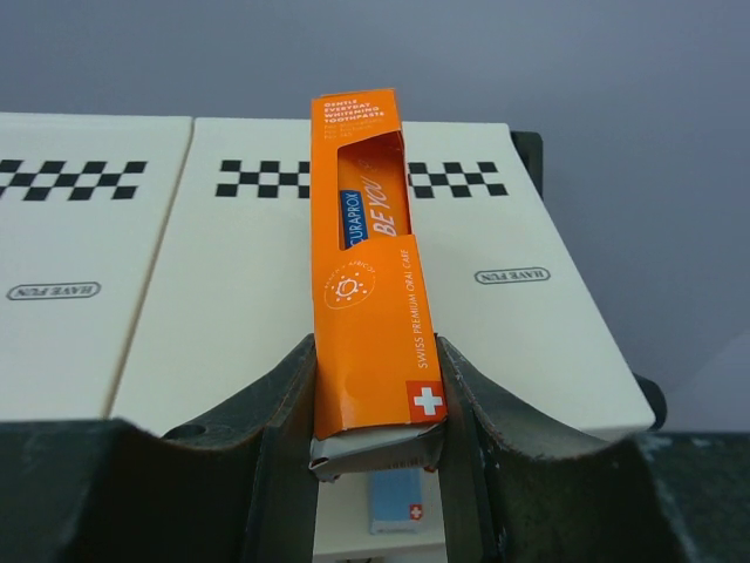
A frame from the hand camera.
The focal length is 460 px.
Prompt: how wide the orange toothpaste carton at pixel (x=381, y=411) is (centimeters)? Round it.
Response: Approximately 3 cm.

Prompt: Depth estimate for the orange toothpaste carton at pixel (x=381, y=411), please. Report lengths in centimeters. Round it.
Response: Approximately 11 cm.

